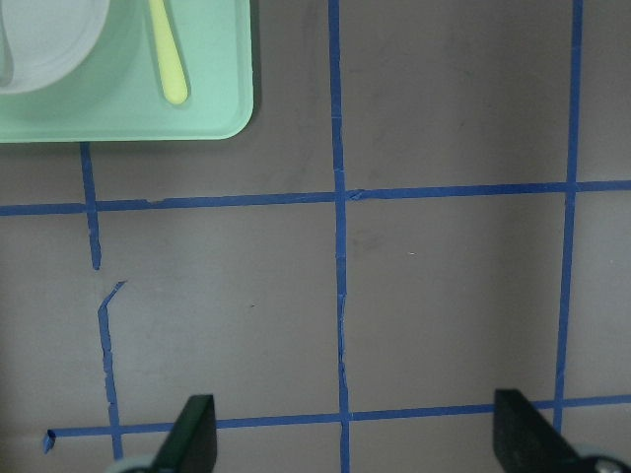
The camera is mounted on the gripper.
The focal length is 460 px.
Q1. Need to know: does aligning with the plate at pixel (51, 34) require a leftward move of the jaws? Reply YES or NO.
A1. YES

Q2. Based on the hand-eye camera, up or down to aim at the plate at pixel (51, 34)?
A2. up

Q3. From the fingertips, how far forward (along the gripper axis) is the plate at pixel (51, 34) (centimeters)?
A3. roughly 27.5 cm

